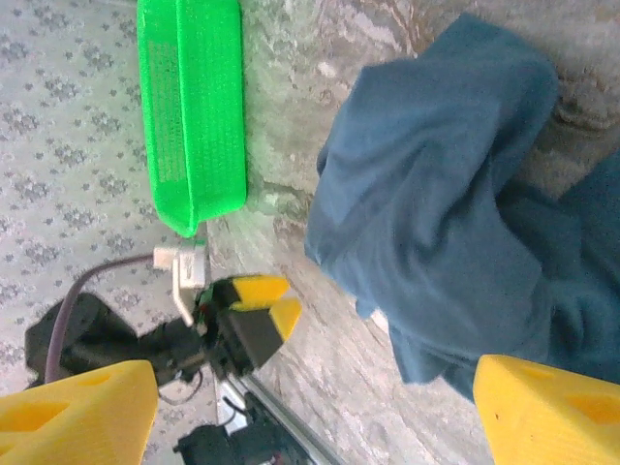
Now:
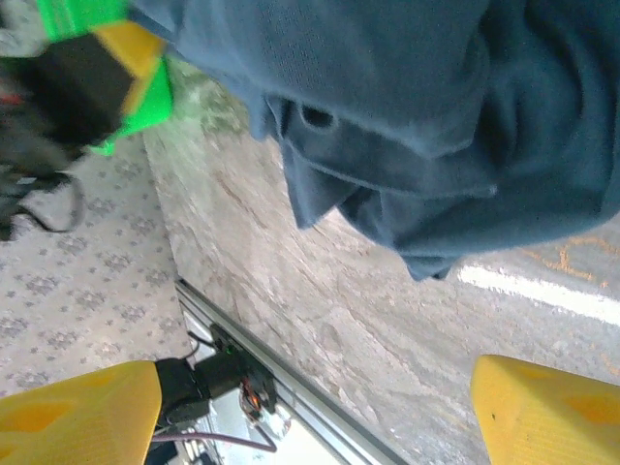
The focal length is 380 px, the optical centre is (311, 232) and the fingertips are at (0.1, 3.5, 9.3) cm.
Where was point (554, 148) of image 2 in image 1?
[616, 347]
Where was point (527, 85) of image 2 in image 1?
[589, 301]
